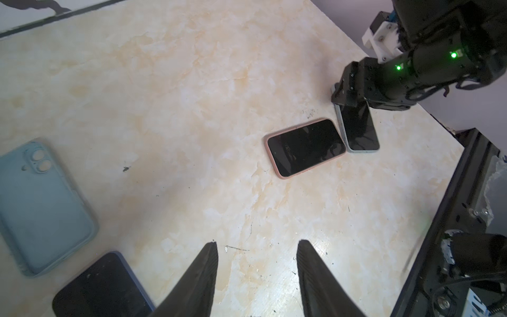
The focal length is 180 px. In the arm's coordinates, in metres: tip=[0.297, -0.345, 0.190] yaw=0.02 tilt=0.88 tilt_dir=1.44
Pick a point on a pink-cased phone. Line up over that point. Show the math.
Pink-cased phone: pixel (268, 136)
Going straight down, the gripper lands at: (233, 239)
Offset right in the picture ≈ 0.057 m
Offset up in the picture ≈ 0.156 m
Picture right, in the arm's axes = (cos(yaw), sin(yaw)) = (cos(0.02), sin(0.02)) = (1.000, 0.020)
Picture up, in the arm's axes = (-sin(yaw), cos(yaw)) = (-0.020, 1.000)
Move = offset right × picture right + offset up × picture up = 0.057 × (1.000, 0.020) + 0.156 × (-0.020, 1.000) = (0.054, 0.157) m
Target = tip + move = (0.297, -0.345) + (0.054, 0.157) = (0.351, -0.188) m
Distance to move = √(0.054² + 0.157²) = 0.166 m
Already lined up (within 0.02 m)? 0.166 ≥ 0.02, so no
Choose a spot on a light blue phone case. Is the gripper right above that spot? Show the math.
Light blue phone case: pixel (48, 225)
Going straight down, the gripper lands at: (233, 239)
Offset right in the picture ≈ -0.227 m
Offset up in the picture ≈ 0.019 m
Picture right, in the arm's axes = (cos(yaw), sin(yaw)) = (cos(0.02), sin(0.02)) = (1.000, 0.020)
Picture up, in the arm's axes = (-sin(yaw), cos(yaw)) = (-0.020, 1.000)
Move = offset right × picture right + offset up × picture up = -0.227 × (1.000, 0.020) + 0.019 × (-0.020, 1.000) = (-0.227, 0.014) m
Target = tip + move = (0.297, -0.345) + (-0.227, 0.014) = (0.070, -0.331) m
Distance to move = √((-0.227)² + 0.014²) = 0.227 m
Lined up (within 0.02 m)? 0.227 ≥ 0.02, so no
